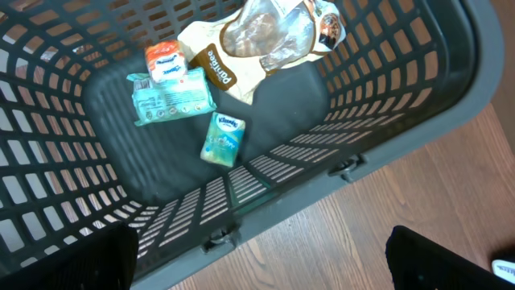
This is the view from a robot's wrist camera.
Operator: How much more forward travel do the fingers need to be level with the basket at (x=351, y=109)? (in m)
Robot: 0.279
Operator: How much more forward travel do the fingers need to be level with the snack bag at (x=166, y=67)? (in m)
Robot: 0.297
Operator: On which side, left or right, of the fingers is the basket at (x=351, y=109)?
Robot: right
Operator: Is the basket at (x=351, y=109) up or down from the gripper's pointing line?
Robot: down
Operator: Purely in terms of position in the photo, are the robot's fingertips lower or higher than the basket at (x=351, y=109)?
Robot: lower
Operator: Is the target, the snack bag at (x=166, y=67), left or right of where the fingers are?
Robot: left
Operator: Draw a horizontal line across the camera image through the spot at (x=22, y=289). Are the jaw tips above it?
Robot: yes
